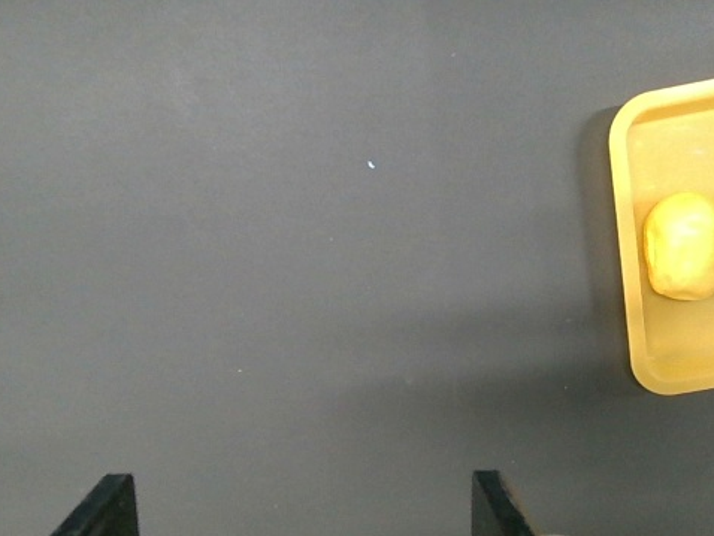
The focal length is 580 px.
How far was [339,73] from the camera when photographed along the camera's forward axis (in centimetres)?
50.3

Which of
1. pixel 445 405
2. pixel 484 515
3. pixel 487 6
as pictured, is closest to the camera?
pixel 484 515

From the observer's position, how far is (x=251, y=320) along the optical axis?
1.759 ft

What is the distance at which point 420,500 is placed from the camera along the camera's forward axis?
1.849 feet

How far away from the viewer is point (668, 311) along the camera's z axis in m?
0.533

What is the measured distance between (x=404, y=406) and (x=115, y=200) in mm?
328

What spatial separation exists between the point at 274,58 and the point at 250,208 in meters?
0.130

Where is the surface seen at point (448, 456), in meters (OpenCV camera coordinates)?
(0.089, 0.183, 0.556)

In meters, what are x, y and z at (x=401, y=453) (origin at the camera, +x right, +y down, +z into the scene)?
(0.043, 0.180, 0.556)

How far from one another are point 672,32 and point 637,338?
0.861 ft

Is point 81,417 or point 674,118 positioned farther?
point 81,417

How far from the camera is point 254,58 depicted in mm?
501

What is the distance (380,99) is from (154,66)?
197 millimetres

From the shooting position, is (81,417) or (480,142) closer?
(480,142)

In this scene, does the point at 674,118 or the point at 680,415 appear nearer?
the point at 674,118

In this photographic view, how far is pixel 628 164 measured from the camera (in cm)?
49.1

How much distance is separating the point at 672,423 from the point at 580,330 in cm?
13.2

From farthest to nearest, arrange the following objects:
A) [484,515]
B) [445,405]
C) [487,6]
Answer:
[445,405] → [487,6] → [484,515]

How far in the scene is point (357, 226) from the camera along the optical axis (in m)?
0.523

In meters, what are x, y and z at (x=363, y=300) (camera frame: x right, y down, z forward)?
(0.006, 0.031, 0.533)

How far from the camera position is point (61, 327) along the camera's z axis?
1.763 feet

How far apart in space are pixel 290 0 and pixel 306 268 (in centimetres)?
22.8

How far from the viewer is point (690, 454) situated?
0.556m
